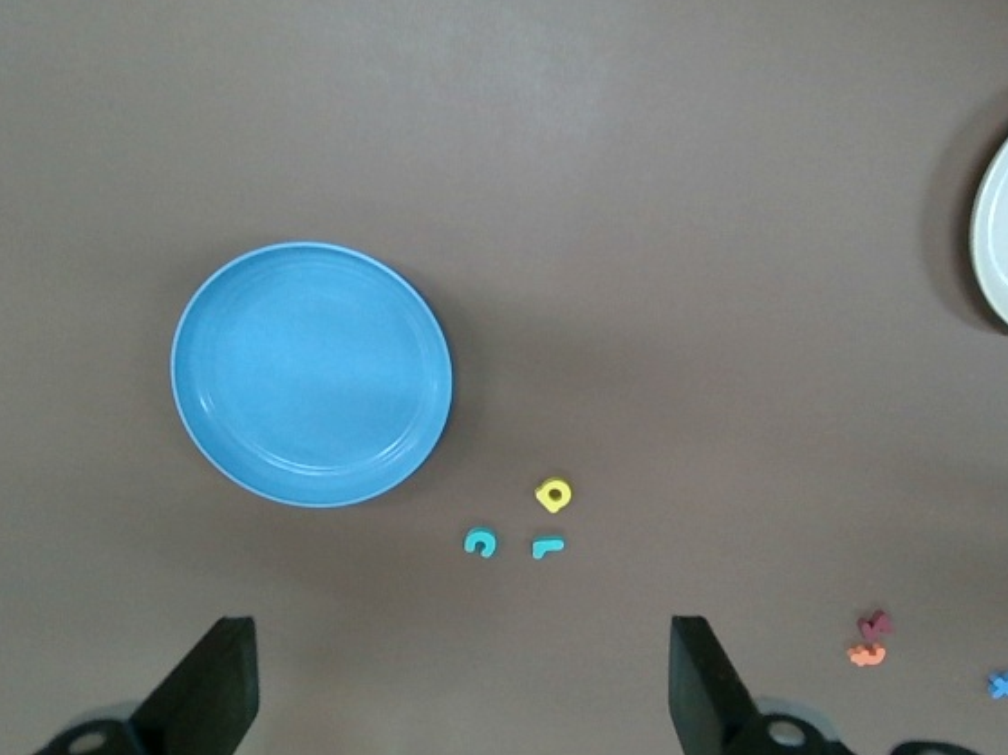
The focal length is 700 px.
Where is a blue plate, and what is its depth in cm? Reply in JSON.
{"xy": [309, 358], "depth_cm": 51.5}
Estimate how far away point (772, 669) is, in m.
0.627
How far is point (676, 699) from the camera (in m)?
0.143
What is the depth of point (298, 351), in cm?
51.4
